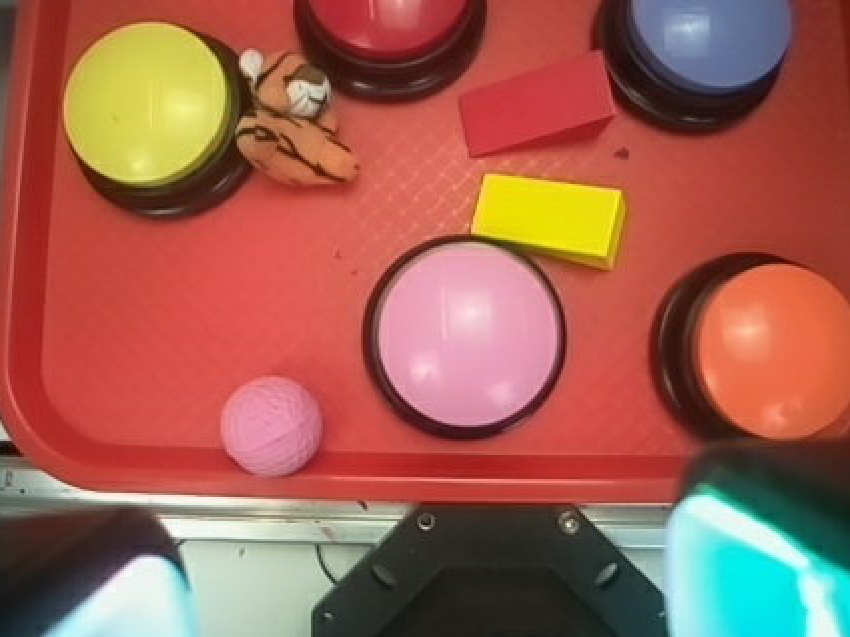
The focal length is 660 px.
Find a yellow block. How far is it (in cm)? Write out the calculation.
Pixel: (550, 219)
Endpoints: (477, 199), (620, 232)
Apparent size = sqrt((620 - 477)^2 + (232 - 199)^2) = 147 px
True size: about 6.3 cm
Depth = focal length * true size / apparent size = 660 * 6.3 / 147 = 28.3 cm
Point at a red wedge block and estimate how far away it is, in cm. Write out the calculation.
Pixel: (534, 103)
Endpoints: (461, 122), (610, 90)
Apparent size = sqrt((610 - 461)^2 + (122 - 90)^2) = 152 px
True size: about 6.7 cm
Depth = focal length * true size / apparent size = 660 * 6.7 / 152 = 29.1 cm
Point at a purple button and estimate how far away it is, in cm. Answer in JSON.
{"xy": [698, 19], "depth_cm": 27.2}
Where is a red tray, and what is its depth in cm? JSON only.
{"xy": [149, 365], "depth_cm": 29.6}
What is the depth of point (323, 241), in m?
0.301
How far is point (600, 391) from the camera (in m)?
0.295
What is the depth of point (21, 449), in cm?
28.2
